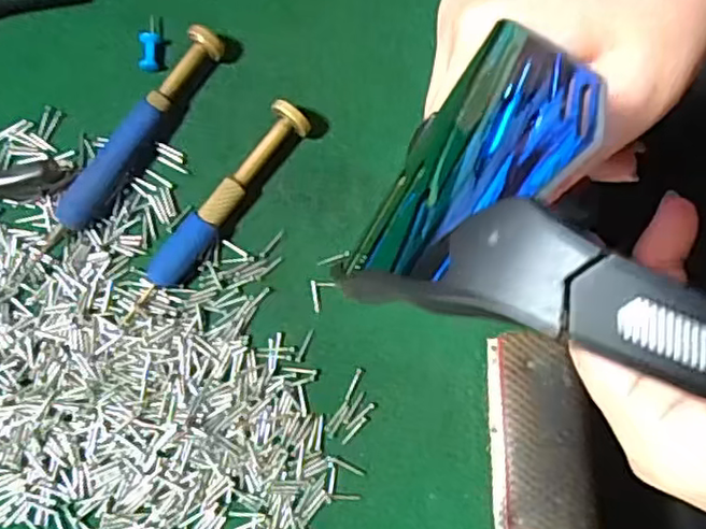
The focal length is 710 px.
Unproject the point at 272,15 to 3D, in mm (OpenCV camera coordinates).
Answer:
(-31, -97, 276)

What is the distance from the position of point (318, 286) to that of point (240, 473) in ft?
0.23

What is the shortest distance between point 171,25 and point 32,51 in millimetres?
54

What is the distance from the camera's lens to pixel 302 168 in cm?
26.4

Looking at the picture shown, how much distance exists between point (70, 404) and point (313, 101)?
13.9 centimetres

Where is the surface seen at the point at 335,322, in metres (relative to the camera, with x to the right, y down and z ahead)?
(-0.006, 0.020, 0.253)

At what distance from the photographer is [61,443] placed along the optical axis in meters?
0.24

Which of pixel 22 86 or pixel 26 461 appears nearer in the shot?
pixel 26 461

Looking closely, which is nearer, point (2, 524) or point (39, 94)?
point (2, 524)

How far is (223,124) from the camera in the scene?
0.27 meters

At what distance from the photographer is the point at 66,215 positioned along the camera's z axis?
0.25 meters

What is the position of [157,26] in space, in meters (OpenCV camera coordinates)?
(-0.075, -0.092, 0.274)

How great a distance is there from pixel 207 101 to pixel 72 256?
76 millimetres

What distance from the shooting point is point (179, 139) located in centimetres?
26.6

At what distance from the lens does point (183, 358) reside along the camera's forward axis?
0.812 feet

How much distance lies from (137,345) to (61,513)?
60mm

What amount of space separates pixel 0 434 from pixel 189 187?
107 millimetres

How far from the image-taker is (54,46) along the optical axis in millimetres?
274

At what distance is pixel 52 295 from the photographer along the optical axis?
9.89 inches

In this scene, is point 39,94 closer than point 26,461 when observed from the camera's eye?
No

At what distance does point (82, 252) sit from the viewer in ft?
0.83
